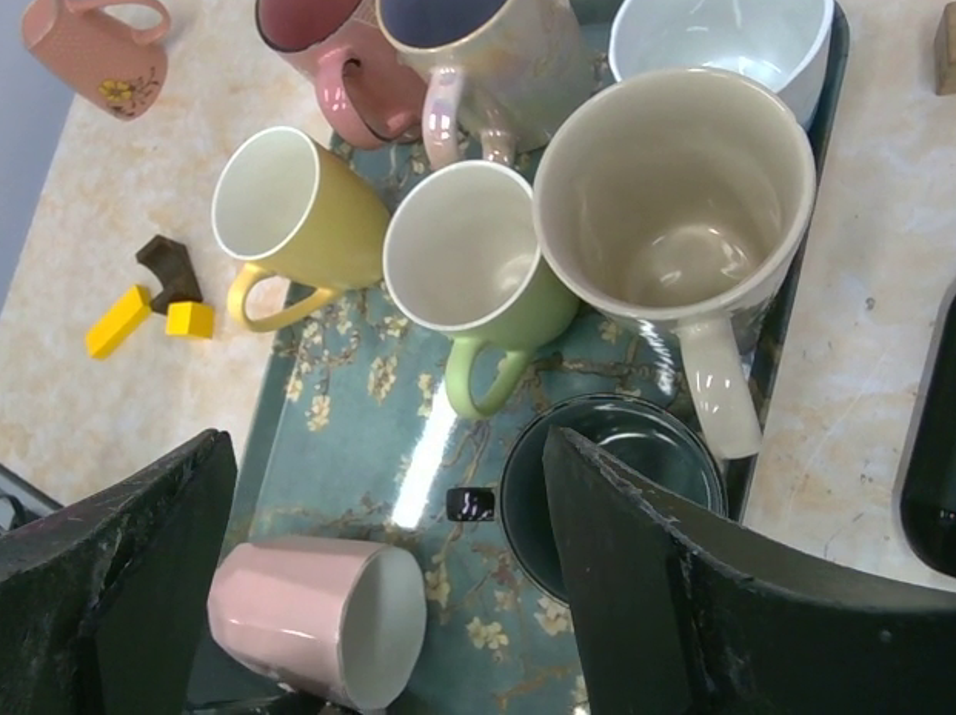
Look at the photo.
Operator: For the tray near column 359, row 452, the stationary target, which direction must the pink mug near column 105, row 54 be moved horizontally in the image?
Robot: right
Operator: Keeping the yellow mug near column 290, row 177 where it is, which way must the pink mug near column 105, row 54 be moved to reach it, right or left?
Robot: right
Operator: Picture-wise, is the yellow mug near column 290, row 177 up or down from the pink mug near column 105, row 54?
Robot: down
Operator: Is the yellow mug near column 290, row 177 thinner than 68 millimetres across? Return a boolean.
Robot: false
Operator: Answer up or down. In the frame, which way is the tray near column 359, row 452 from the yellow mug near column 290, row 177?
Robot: down
